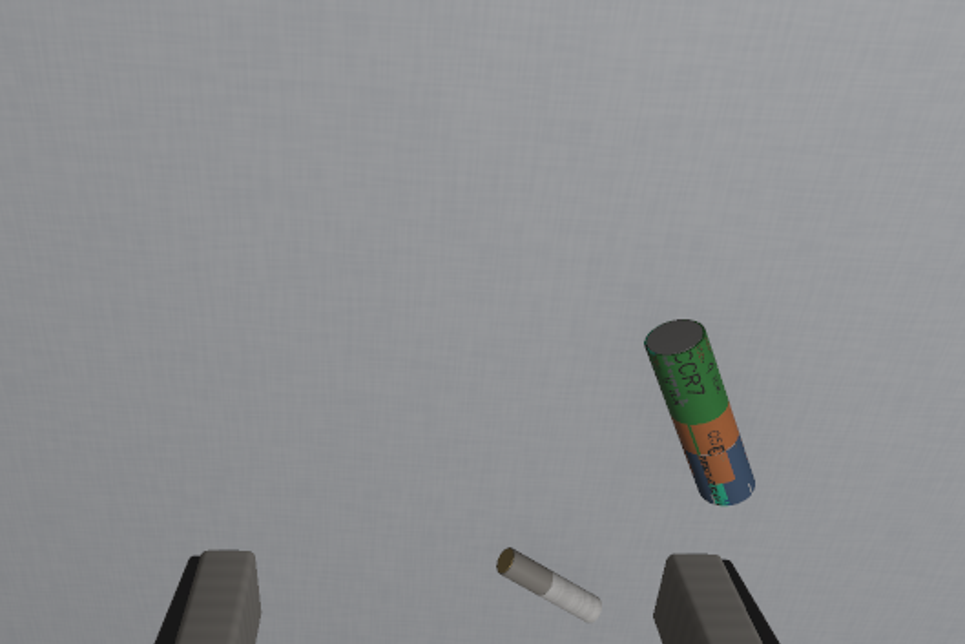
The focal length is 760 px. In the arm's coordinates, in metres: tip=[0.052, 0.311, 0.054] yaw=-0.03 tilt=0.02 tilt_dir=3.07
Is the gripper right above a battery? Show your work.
Battery: at (701, 411)
Where the gripper would land: (434, 243)
Gap right in the image ≈ 0.082 m
Gap up in the image ≈ -0.047 m
Image right, in the arm's axes = (cos(yaw), sin(yaw)) = (cos(-0.03), sin(-0.03)) = (1.000, -0.030)
Image up, in the arm's axes = (-sin(yaw), cos(yaw)) = (0.030, 1.000)
Move = gap right * image right + gap up * image up = 0.082 * (1.000, -0.030) + (-0.047) * (0.030, 1.000) = (0.081, -0.049) m
New position = tip + move = (0.052, 0.311) + (0.081, -0.049) = (0.133, 0.262) m
Distance to move = sqrt(0.081^2 + (-0.049)^2) = 0.095 m
Lined up (within 0.02 m)? 0.095 >= 0.02, so no
